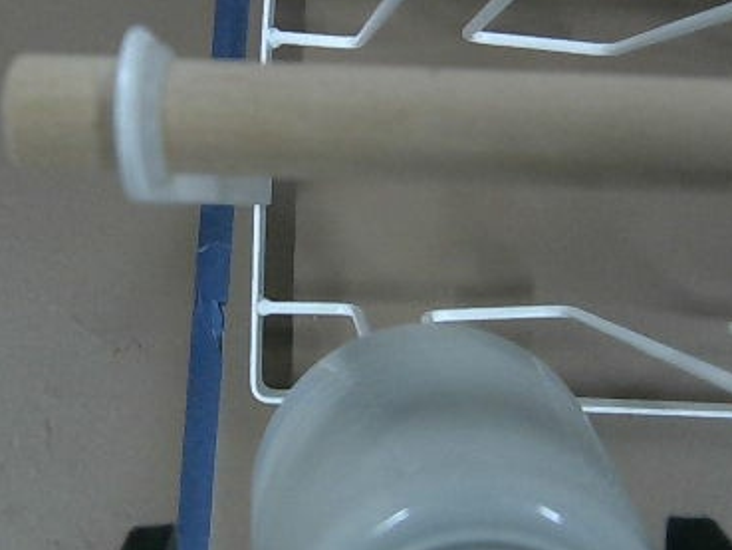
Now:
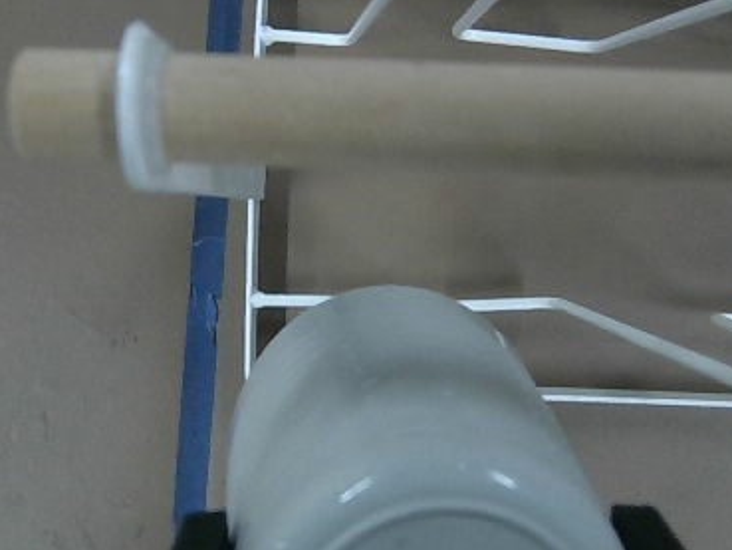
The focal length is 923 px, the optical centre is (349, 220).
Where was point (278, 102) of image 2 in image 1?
[285, 111]
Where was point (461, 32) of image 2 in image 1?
[472, 34]
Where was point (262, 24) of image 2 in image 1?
[269, 27]
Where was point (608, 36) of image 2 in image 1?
[623, 39]
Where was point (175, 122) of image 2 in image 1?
[177, 132]
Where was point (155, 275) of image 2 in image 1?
[160, 281]
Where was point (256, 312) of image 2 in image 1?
[262, 320]
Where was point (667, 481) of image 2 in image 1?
[681, 494]
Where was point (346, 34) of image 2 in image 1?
[354, 37]
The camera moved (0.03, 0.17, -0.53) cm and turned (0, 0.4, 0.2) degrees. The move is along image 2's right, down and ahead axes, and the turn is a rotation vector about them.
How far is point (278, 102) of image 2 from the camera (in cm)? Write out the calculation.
Match in image 1: (285, 111)
Lens distortion: small
Corrected for the turn = (285, 111) rotated by (0, -0.4, -0.2) degrees = (278, 111)
Disparity in y = 111 − 102 = 9 px, too small to triangulate
Estimated depth ≈ 10.7 cm
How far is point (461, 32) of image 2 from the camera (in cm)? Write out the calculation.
Match in image 1: (472, 34)
Lens distortion: small
Corrected for the turn = (472, 34) rotated by (0, -0.4, -0.2) degrees = (465, 34)
Disparity in x = 465 − 461 = 4 px, too small to triangulate
Estimated depth ≈ 28.0 cm
